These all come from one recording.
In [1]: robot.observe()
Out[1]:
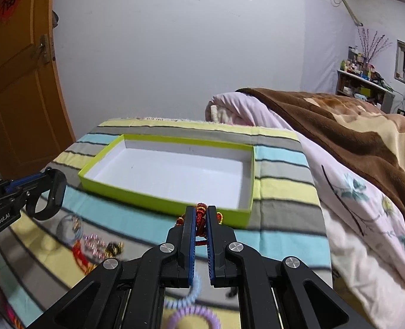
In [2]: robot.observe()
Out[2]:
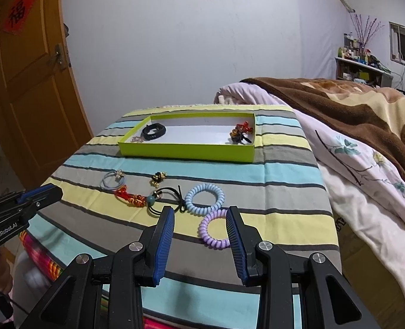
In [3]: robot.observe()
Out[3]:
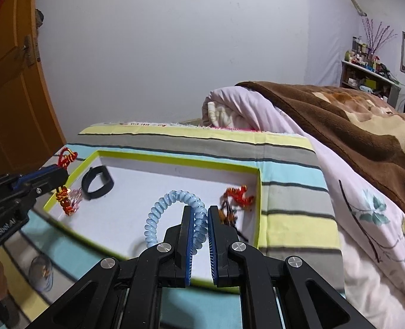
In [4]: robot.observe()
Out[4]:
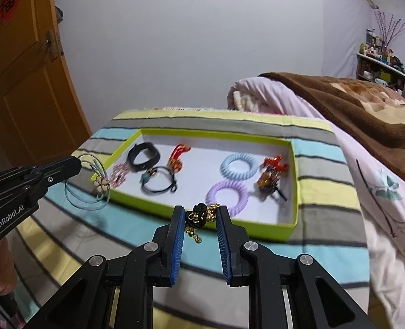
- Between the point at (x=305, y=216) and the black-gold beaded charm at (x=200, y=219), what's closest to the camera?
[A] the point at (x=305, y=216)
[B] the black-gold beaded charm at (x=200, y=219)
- [B]
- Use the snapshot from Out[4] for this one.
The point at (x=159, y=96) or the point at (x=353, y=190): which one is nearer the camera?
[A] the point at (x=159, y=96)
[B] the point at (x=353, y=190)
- [B]
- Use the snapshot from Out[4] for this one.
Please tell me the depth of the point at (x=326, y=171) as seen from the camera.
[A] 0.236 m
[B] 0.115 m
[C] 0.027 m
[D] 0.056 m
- [A]
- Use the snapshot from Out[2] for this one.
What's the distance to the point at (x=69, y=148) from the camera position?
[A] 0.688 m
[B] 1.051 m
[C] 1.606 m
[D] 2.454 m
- [B]
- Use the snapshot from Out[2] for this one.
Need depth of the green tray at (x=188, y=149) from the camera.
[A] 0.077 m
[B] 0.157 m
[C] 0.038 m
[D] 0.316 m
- [D]
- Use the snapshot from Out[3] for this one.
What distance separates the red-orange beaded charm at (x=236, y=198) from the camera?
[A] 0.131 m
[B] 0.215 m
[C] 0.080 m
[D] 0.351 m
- [B]
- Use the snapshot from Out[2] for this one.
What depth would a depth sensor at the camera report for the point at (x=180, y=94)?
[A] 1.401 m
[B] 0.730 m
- [A]
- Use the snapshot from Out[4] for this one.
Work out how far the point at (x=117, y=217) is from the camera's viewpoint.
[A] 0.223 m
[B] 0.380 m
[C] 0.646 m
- [A]
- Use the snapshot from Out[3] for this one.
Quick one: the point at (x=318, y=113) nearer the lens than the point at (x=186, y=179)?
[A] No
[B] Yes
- [A]
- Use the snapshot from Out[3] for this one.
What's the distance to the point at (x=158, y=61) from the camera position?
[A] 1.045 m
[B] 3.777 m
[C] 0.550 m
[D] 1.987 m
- [A]
